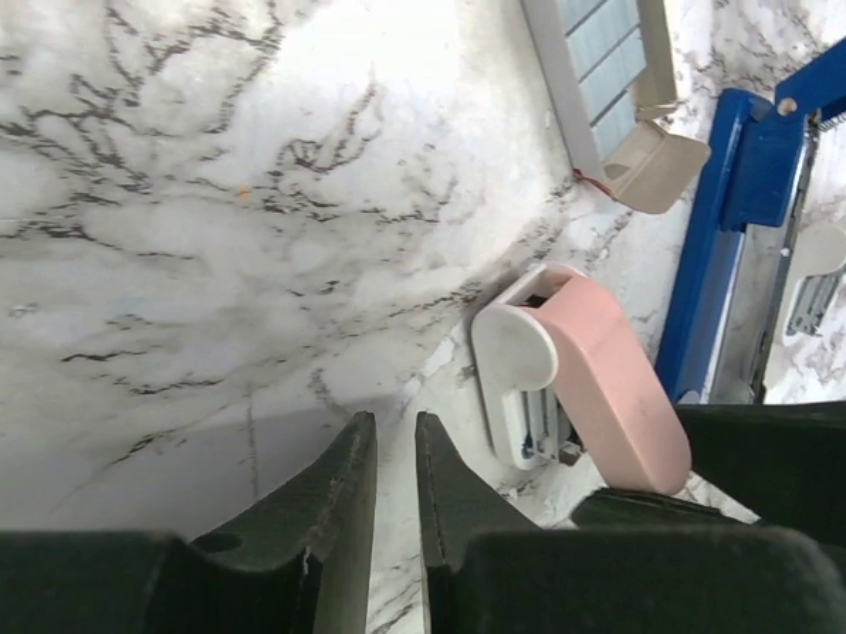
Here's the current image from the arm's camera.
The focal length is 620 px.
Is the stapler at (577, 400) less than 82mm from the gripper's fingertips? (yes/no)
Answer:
Yes.
